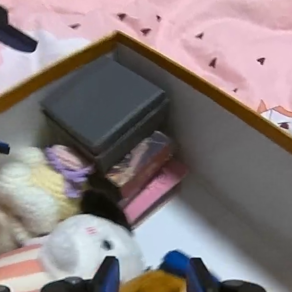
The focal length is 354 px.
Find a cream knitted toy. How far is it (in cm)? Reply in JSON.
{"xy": [27, 185], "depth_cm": 23.4}
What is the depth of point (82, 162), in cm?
25.5
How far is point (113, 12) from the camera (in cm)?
43.9
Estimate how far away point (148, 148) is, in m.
0.276
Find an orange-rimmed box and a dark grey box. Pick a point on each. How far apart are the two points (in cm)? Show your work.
Orange-rimmed box: pixel (254, 121), depth ≈ 22.3 cm
Dark grey box: pixel (105, 102), depth ≈ 25.7 cm
Difference in the image plane ≈ 10.4 cm
Depth difference = 25.7 - 22.3 = 3.4 cm
Straight-line distance = √(difference in the image plane² + depth difference²) = √(10.4² + 3.4²) = 10.9 cm
